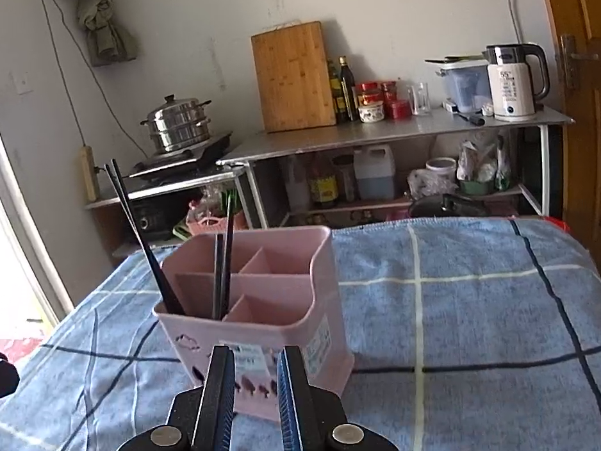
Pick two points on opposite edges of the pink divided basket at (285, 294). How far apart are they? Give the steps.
True span ≈ 17.2 cm
Edge pixels: (235, 232), (269, 418)
Span in the image = sqrt((269 - 235)^2 + (418 - 232)^2) = 189 px
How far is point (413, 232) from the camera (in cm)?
53.8
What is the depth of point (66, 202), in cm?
145.0
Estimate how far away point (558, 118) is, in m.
0.862
